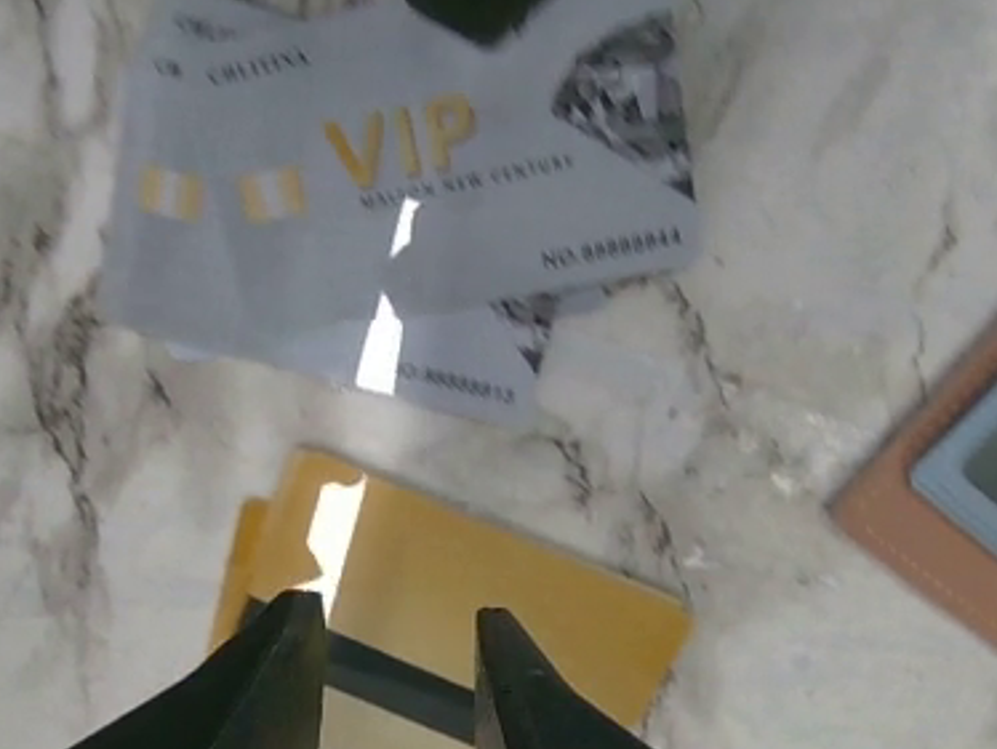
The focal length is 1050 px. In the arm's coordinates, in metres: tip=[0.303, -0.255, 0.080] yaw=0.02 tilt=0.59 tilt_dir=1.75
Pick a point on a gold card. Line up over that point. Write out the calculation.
Gold card: pixel (401, 563)
Spot straight below the gripper: (436, 507)
Offset right in the image ≈ -0.007 m
Offset up in the image ≈ -0.012 m
Image right, in the arm's axes = (cos(yaw), sin(yaw)) = (cos(0.02), sin(0.02)) = (1.000, 0.020)
Image up, in the arm's axes = (-sin(yaw), cos(yaw)) = (-0.020, 1.000)
Move = offset right · image right + offset up · image up = -0.007 · (1.000, 0.020) + (-0.012) · (-0.020, 1.000) = (-0.007, -0.012) m
New position = tip + move = (0.303, -0.255) + (-0.007, -0.012) = (0.296, -0.267) m
Length of the move = √((-0.007)² + (-0.012)²) = 0.014 m
Lined up before moving (within 0.02 m)? 0.014 < 0.02, so yes
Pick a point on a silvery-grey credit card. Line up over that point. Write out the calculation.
Silvery-grey credit card: pixel (315, 169)
Spot straight below the gripper: (436, 507)
Offset right in the image ≈ -0.022 m
Offset up in the image ≈ 0.064 m
Image right, in the arm's axes = (cos(yaw), sin(yaw)) = (cos(0.02), sin(0.02)) = (1.000, 0.020)
Image up, in the arm's axes = (-sin(yaw), cos(yaw)) = (-0.020, 1.000)
Move = offset right · image right + offset up · image up = -0.022 · (1.000, 0.020) + 0.064 · (-0.020, 1.000) = (-0.023, 0.064) m
New position = tip + move = (0.303, -0.255) + (-0.023, 0.064) = (0.280, -0.191) m
Length of the move = √((-0.023)² + 0.064²) = 0.068 m
Lined up before moving (within 0.02 m)? 0.068 ≥ 0.02, so no
